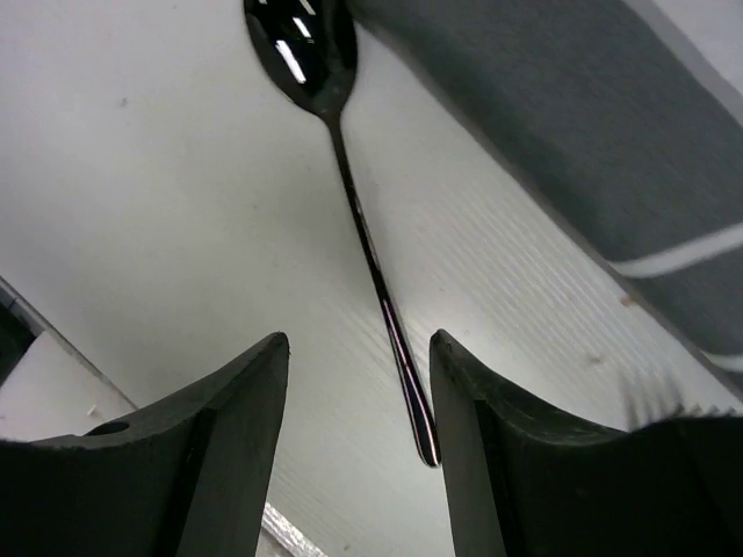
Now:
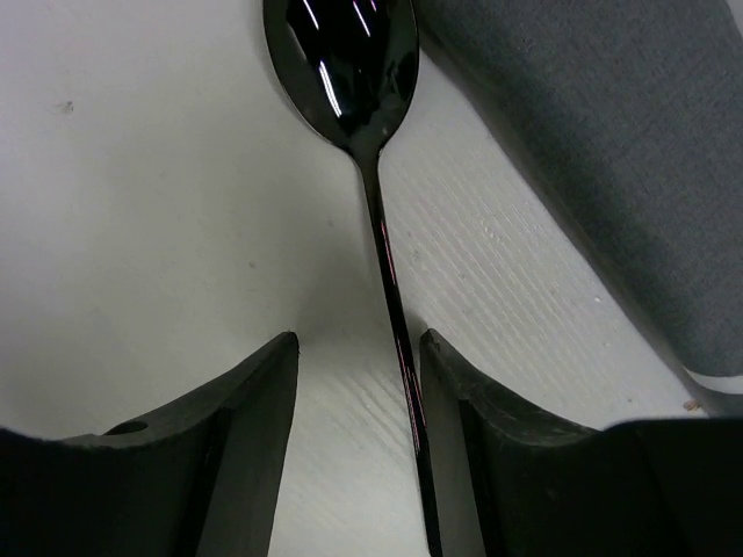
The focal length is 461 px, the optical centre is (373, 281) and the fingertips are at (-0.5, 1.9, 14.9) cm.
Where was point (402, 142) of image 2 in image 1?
[360, 105]
